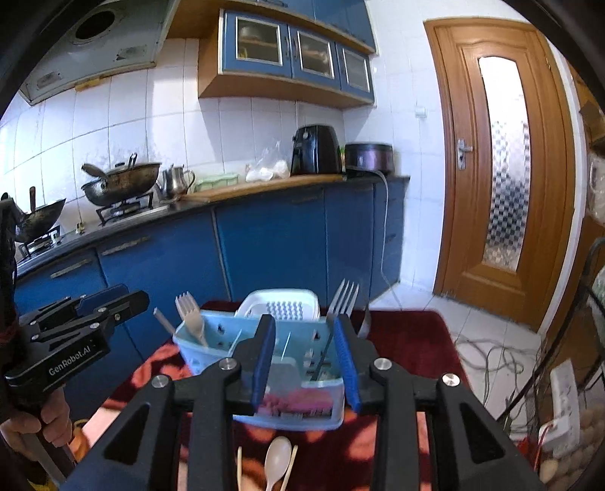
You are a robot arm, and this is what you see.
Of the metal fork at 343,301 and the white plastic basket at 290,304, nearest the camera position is the metal fork.
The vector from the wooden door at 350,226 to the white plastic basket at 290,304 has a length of 30.3 in.
